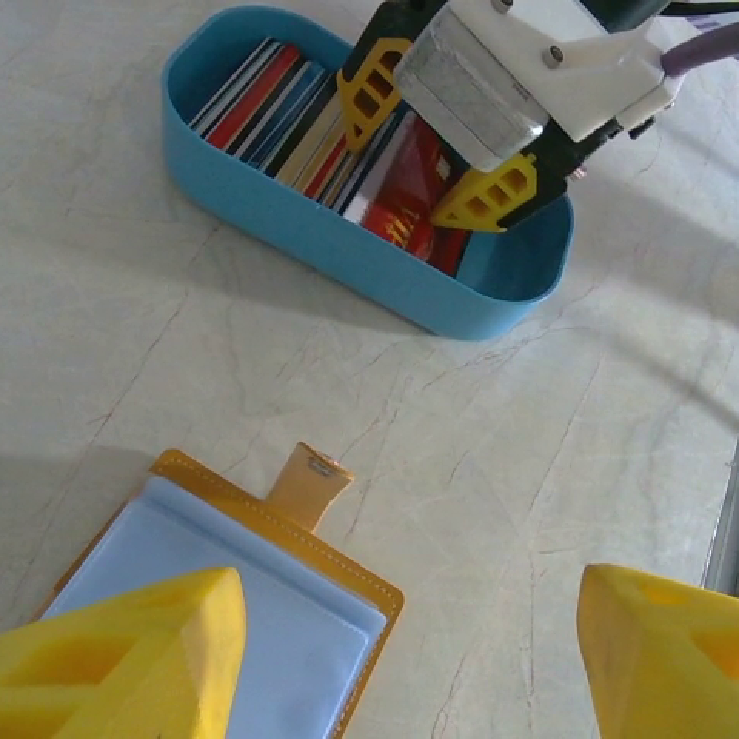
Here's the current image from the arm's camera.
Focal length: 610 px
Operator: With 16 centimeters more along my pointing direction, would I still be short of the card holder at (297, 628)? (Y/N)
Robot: N
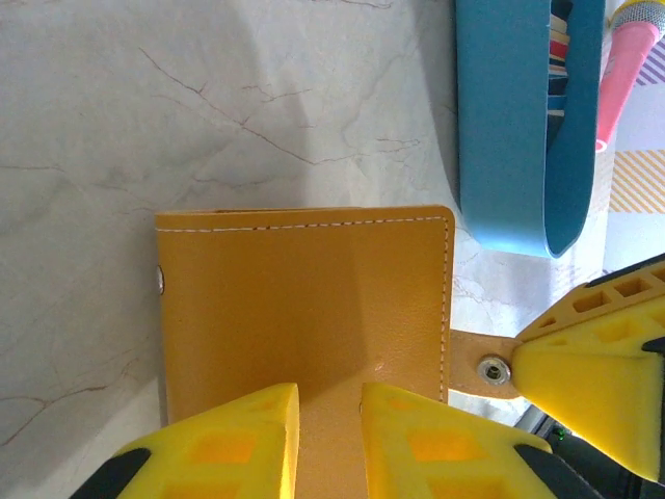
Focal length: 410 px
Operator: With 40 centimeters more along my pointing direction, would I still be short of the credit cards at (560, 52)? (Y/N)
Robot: N
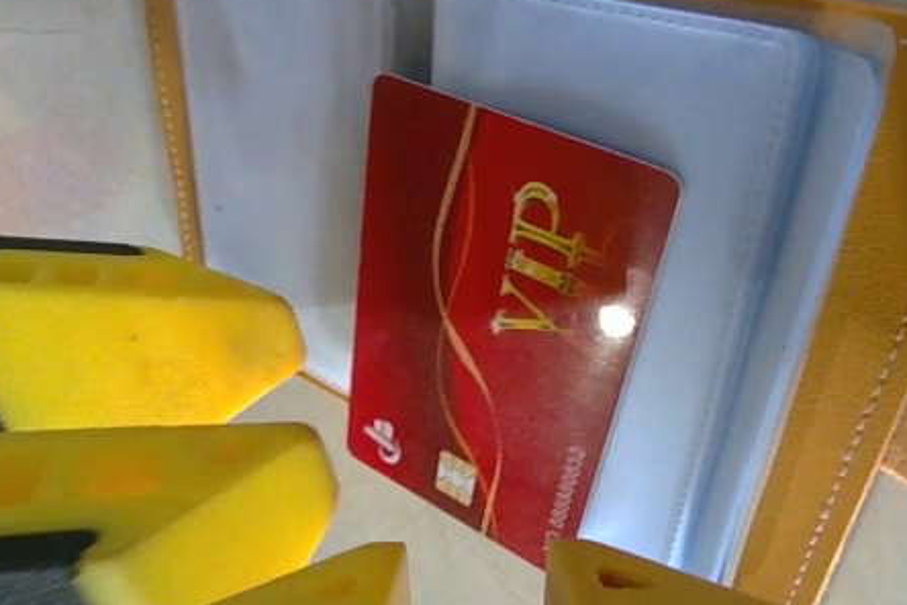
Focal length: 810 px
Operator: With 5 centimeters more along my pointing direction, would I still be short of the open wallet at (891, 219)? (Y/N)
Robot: N
